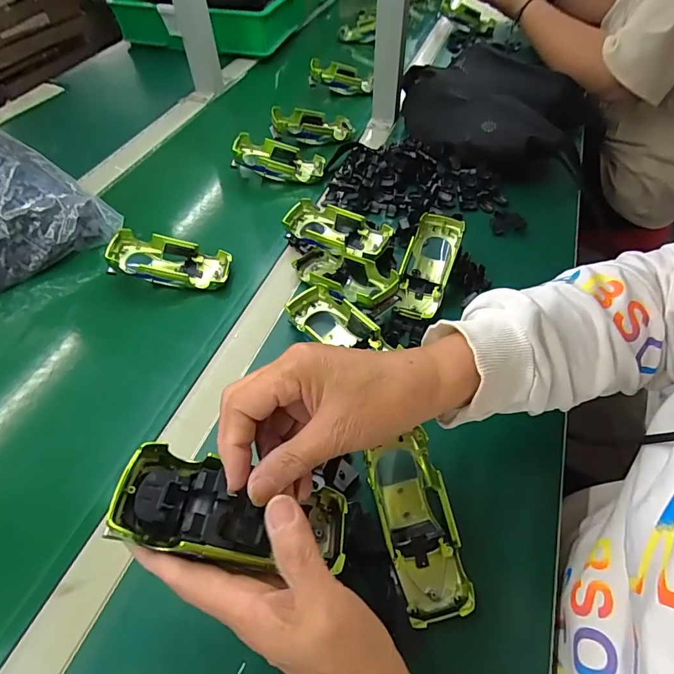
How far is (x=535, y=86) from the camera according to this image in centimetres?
70.1

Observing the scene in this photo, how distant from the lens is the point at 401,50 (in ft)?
2.205

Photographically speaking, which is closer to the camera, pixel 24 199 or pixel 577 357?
pixel 577 357

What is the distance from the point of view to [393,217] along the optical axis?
564 mm

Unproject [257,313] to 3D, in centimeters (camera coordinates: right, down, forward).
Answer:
(-8.9, -2.6, 47.2)

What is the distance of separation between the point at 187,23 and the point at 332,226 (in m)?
0.510

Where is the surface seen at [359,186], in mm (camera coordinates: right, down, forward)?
(32, -211, 596)

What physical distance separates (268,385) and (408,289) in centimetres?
28.6

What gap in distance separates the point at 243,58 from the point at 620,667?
1.136 meters

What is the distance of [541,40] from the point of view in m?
0.897

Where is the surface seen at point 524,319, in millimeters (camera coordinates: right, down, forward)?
(117, -11, 264)

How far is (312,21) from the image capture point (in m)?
1.090

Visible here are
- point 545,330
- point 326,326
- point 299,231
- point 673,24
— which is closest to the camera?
point 545,330

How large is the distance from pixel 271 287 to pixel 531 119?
0.463m

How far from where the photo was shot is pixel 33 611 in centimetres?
31.6

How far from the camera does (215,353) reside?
444 mm

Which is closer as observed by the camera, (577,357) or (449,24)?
(577,357)

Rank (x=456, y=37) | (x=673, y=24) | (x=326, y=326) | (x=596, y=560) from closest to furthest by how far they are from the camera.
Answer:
1. (x=596, y=560)
2. (x=326, y=326)
3. (x=673, y=24)
4. (x=456, y=37)

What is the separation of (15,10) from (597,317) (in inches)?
86.88

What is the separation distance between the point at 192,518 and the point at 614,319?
29.1 cm

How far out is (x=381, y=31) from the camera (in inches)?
25.43

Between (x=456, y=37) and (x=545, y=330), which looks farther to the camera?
(x=456, y=37)

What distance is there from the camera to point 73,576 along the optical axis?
0.315 meters
